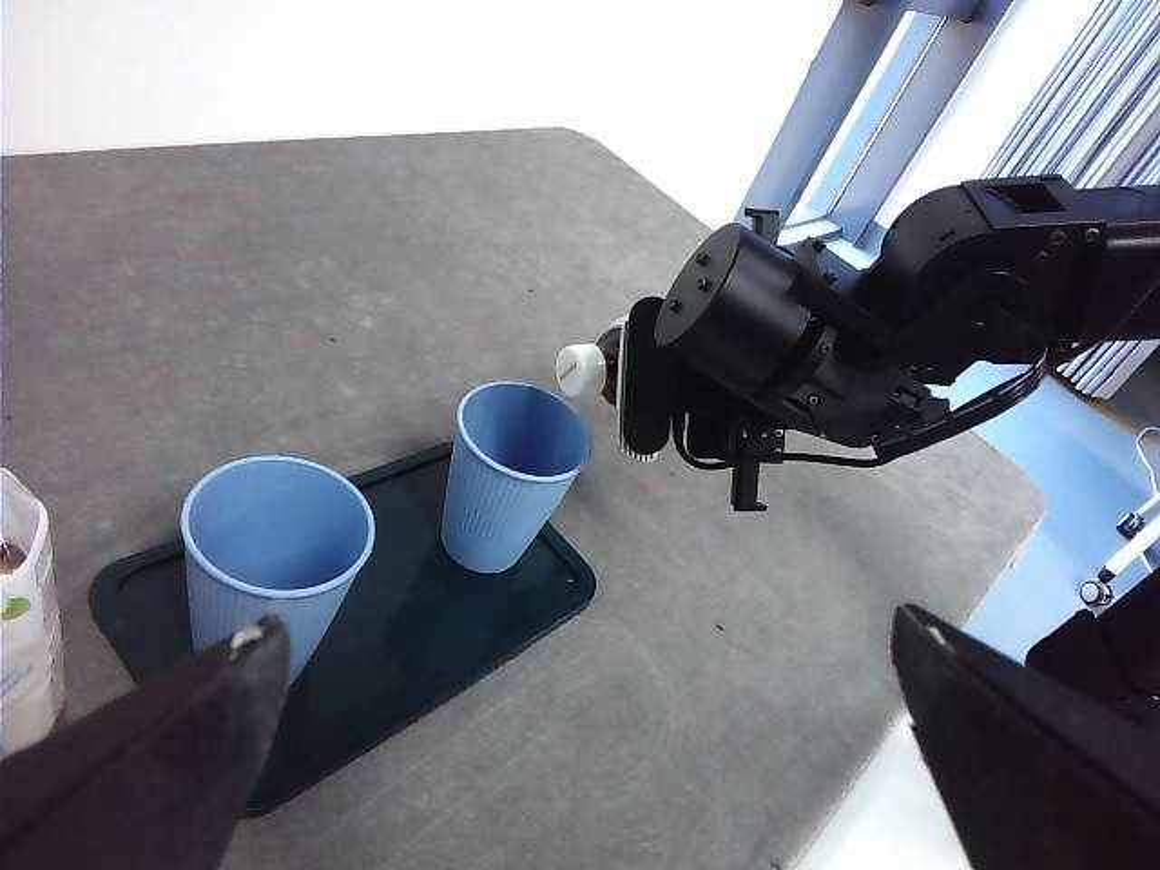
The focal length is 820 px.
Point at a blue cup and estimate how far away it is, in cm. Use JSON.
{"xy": [521, 452], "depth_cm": 53.9}
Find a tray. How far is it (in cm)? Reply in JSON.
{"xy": [425, 626], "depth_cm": 49.5}
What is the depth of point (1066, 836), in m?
0.08
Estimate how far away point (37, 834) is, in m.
0.07
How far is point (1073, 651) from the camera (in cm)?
48.9
